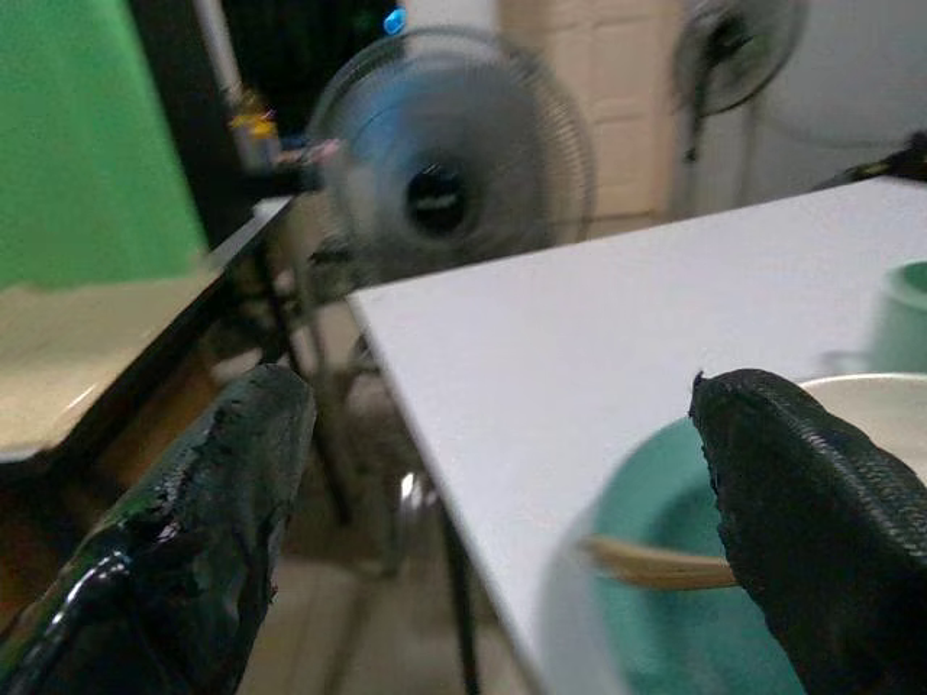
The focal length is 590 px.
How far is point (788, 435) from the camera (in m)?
0.075
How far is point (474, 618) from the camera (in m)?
0.761
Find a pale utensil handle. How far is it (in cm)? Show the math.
Location: (661, 562)
Edges: (653, 588), (660, 550)
Apparent size = sqrt((660 - 653)^2 + (588 - 550)^2) = 39 px
Real size: about 1.4 cm
Depth = focal length * real size / apparent size = 590 * 1.4 / 39 = 21.2 cm
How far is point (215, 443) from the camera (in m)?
0.070
